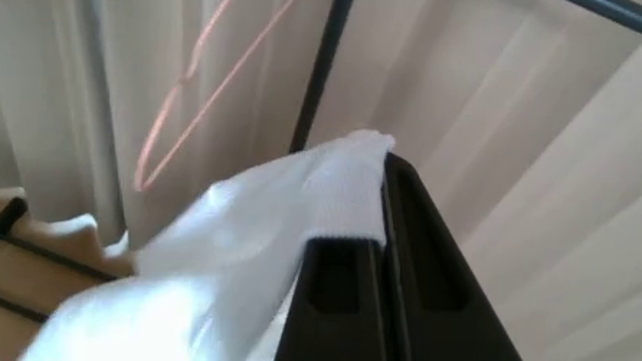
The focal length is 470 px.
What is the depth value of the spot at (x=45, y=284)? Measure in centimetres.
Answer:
128.1 centimetres
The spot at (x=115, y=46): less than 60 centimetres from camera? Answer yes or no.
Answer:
no
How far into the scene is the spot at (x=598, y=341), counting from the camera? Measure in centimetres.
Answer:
109.6 centimetres
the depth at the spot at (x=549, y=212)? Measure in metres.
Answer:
0.815 metres
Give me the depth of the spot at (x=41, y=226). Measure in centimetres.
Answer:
137.4 centimetres
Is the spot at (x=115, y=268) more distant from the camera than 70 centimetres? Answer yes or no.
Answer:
yes
